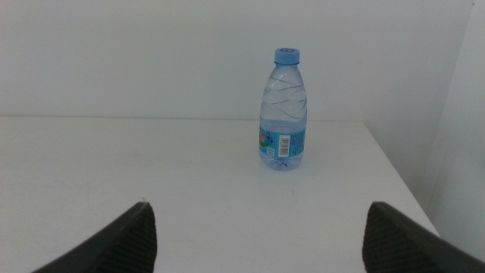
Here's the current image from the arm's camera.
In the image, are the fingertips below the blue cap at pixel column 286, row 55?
Yes
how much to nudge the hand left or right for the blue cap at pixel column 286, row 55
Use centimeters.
Right: 4.8 centimeters
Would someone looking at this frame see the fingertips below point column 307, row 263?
No
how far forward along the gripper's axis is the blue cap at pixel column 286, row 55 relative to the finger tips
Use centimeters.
Roughly 33.4 centimeters
